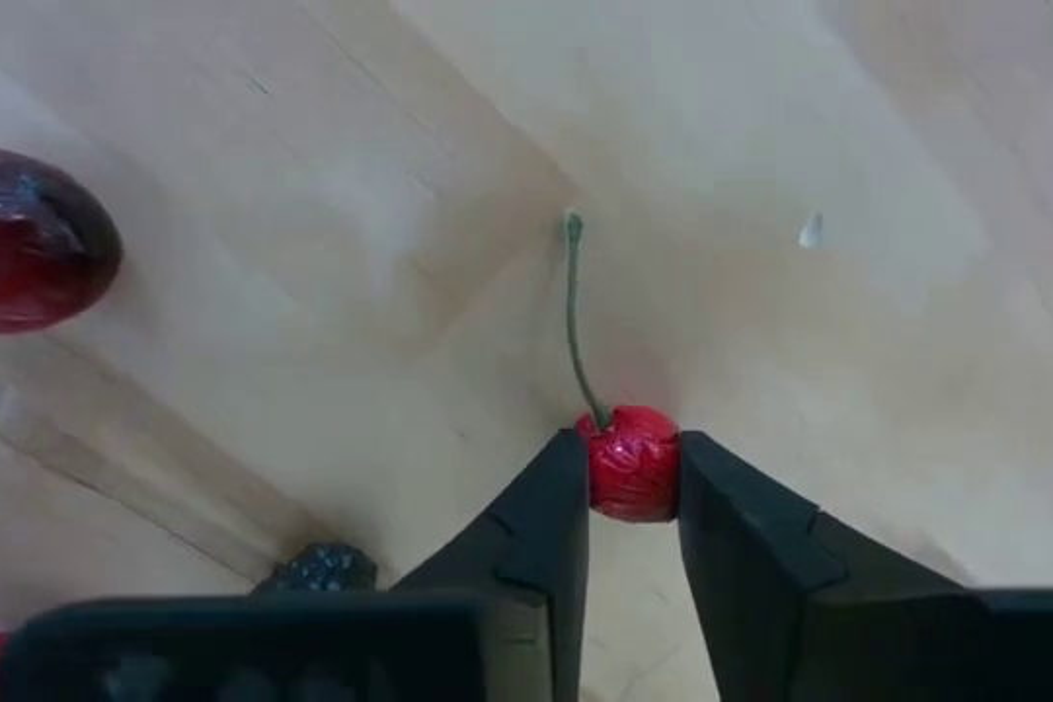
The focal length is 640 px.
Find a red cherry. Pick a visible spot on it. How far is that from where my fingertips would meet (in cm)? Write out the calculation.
Where the fingertips would meet: at (649, 460), depth: about 10.9 cm
Red cherry: at (39, 231), depth: about 8.4 cm
Ahead = object depth - fingertip depth = 8.4 - 10.9 = -2.5 cm
Right of the fingertips: about -8.4 cm
Down from the fingertips: about -3.5 cm
Total distance = sqrt(ahead^2 + right^2 + down^2) = sqrt((-2.5)^2 + (-8.4)^2 + (-3.5)^2) = 9.4 cm
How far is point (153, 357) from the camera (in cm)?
11.3
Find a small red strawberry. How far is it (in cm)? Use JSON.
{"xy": [630, 435], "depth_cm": 10.9}
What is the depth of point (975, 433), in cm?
13.7
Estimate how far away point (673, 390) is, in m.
0.126
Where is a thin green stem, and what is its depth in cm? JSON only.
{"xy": [574, 225], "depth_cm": 11.3}
